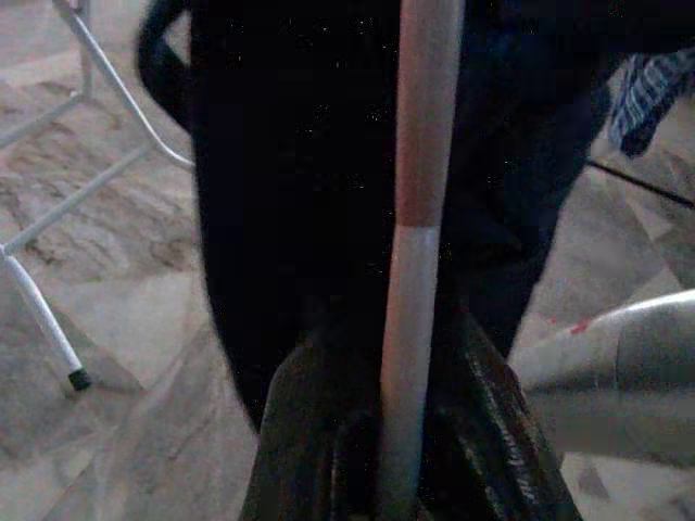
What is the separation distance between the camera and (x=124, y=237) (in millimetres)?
902

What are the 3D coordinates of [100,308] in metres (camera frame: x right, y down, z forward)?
(-0.469, 0.090, 0.814)

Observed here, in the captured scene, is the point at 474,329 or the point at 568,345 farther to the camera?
the point at 568,345

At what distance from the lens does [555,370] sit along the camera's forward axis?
314mm

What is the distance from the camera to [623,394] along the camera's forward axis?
26.6cm

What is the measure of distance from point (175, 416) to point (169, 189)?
506 millimetres

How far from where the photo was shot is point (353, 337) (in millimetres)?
66

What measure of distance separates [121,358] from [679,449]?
2.597 feet

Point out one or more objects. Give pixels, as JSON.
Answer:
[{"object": "hanger", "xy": [418, 195]}]

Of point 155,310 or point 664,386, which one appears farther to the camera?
point 155,310

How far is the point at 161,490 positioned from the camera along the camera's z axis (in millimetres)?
668

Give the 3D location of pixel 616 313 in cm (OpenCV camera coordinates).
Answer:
(17.8, 3.5, 29.4)

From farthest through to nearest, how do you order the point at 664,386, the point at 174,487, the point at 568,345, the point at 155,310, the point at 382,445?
the point at 155,310 → the point at 174,487 → the point at 568,345 → the point at 664,386 → the point at 382,445

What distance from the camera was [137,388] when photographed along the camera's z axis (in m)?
0.747

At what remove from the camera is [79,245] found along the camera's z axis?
87.9 centimetres

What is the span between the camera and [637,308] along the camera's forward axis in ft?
0.918

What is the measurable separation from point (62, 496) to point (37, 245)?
0.480 meters

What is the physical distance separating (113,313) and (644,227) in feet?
4.087
